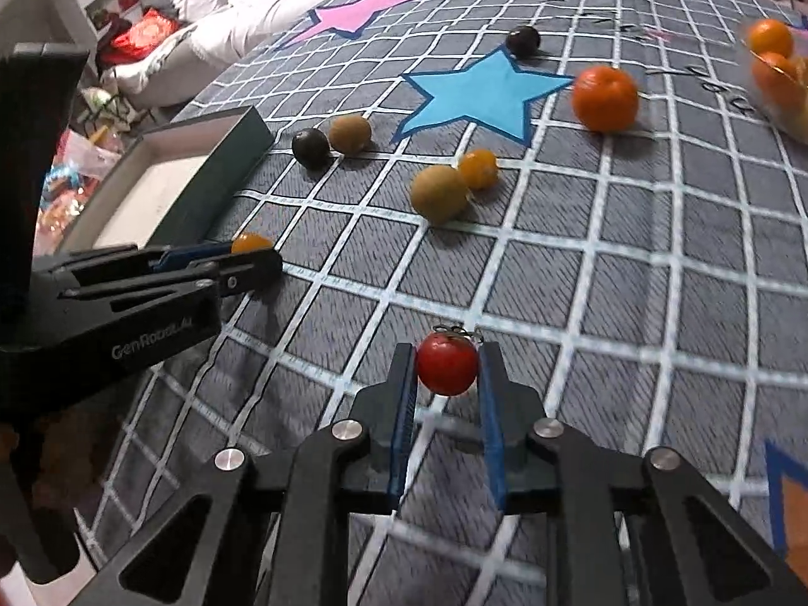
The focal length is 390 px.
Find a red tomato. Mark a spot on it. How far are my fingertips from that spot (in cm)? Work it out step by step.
Where the fingertips would meet: pixel (447, 365), depth ≈ 12.9 cm
Red tomato: pixel (446, 364), depth ≈ 10.8 cm
Ahead = object depth - fingertip depth = 10.8 - 12.9 = -2.1 cm
Right of the fingertips ≈ 0.0 cm
Down from the fingertips ≈ -0.6 cm
Total distance = sqrt(ahead^2 + right^2 + down^2) = sqrt((-2.1)^2 + 0.0^2 + (-0.6)^2) = 2.2 cm
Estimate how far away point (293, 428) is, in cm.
13.8
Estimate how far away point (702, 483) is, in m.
0.051
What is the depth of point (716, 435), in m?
0.101
